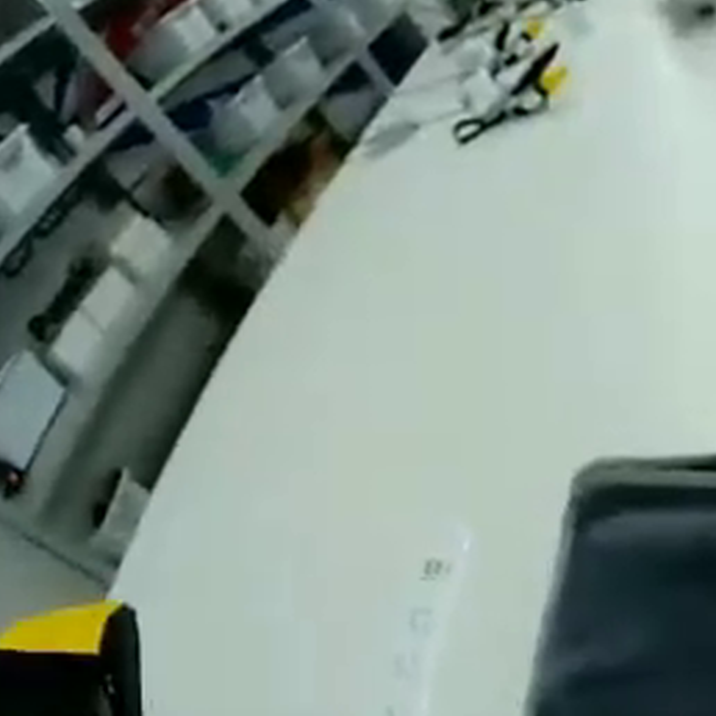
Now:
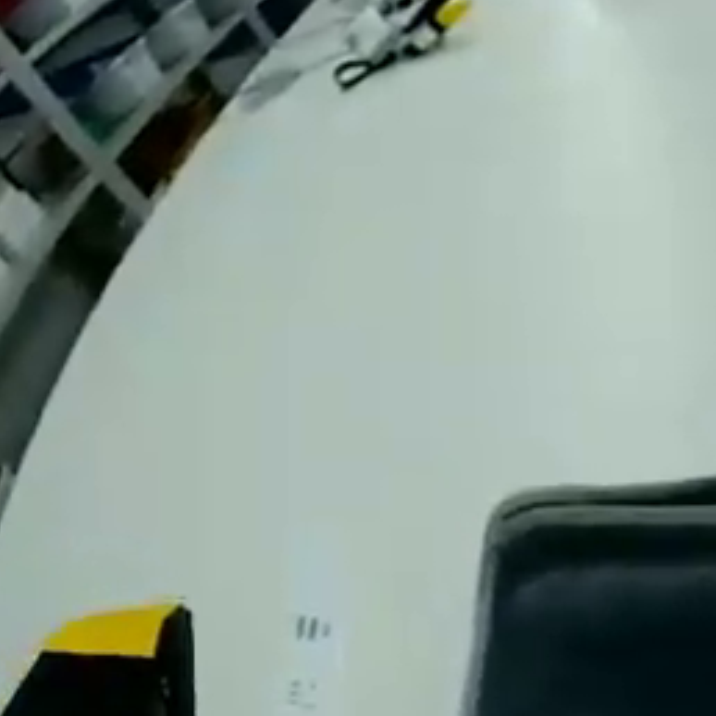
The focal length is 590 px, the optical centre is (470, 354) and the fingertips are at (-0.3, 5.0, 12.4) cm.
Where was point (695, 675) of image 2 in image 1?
[707, 595]
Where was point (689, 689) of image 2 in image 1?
[703, 605]
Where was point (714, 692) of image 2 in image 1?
out of view
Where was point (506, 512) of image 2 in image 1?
[586, 471]
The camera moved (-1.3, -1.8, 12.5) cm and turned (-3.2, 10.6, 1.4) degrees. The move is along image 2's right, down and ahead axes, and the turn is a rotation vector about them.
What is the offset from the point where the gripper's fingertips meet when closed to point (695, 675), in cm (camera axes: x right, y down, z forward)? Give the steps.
Match in image 1: (707, 595)
Lens distortion: too large to triangulate
Depth ≈ 21.4 cm
Right of the camera ≈ 9.7 cm
Down from the camera ≈ 13.9 cm
Offset = (right, down, depth) - fingertips = (9.7, 13.9, 21.4) - (-0.3, 5.0, 12.4) = (10.0, 8.9, 9.0) cm
Between the fingers? no
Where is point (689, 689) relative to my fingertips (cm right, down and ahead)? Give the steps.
Match in image 1: (703, 605)
Lens distortion: too large to triangulate
Depth ≈ 21.1 cm
Right of the camera ≈ 9.4 cm
Down from the camera ≈ 14.4 cm
Offset = (right, down, depth) - fingertips = (9.4, 14.4, 21.1) - (-0.3, 5.0, 12.4) = (9.7, 9.4, 8.7) cm
Between the fingers? no
